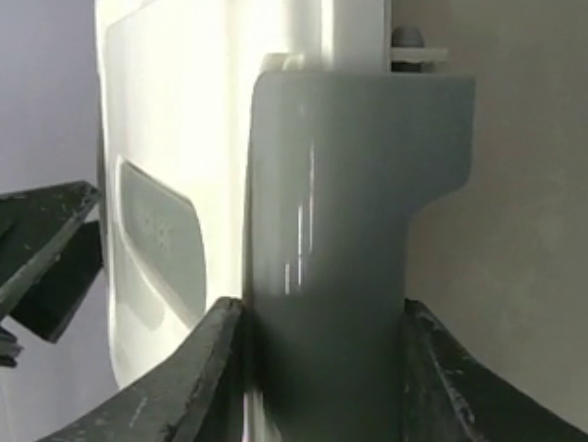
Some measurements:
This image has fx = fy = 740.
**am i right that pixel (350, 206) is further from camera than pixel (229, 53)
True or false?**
False

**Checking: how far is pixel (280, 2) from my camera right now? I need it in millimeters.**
~133 millimeters

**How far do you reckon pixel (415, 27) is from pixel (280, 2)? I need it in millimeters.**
~25 millimeters

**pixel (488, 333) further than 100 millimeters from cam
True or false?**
True

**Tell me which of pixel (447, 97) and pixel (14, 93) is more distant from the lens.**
Pixel (14, 93)

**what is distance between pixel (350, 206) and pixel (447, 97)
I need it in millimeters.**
~26 millimeters

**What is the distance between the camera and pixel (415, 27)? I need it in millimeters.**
~137 millimeters

